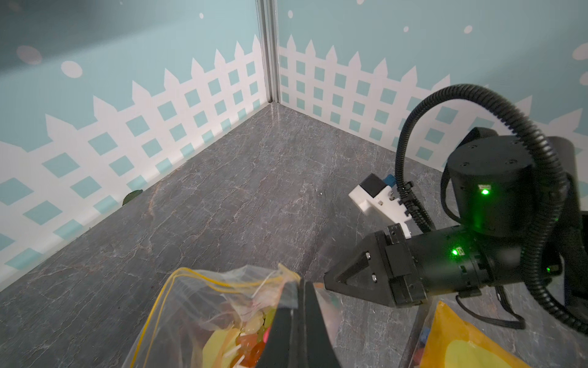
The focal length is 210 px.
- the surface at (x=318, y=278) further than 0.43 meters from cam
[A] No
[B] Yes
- [A] No
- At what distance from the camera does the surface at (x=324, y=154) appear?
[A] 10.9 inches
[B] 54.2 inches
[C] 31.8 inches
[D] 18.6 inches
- [D] 18.6 inches
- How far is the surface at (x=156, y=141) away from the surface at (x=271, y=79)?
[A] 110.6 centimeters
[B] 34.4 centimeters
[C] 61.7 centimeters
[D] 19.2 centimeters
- [B] 34.4 centimeters
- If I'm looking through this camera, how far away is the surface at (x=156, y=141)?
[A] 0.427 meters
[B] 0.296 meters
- [A] 0.427 meters
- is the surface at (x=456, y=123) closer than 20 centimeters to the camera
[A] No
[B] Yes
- [A] No
